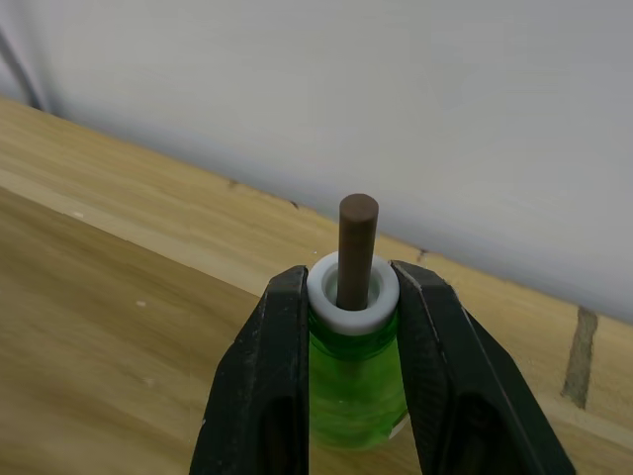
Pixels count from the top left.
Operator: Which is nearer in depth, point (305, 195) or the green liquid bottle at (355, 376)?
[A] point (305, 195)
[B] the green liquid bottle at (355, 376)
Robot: B
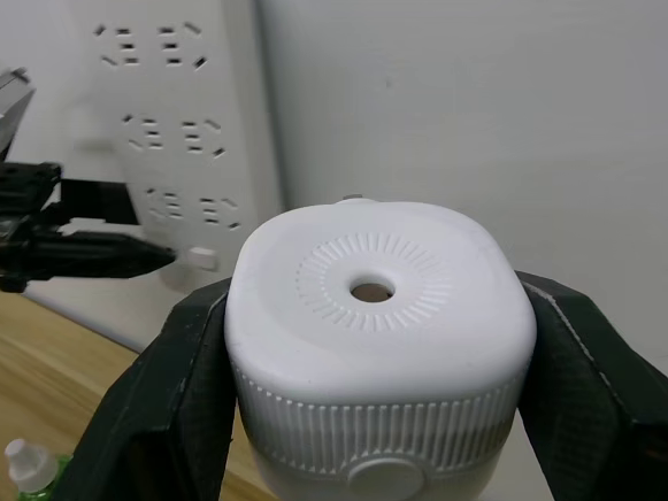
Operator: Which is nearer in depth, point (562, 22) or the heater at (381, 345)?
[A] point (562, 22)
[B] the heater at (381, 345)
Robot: B
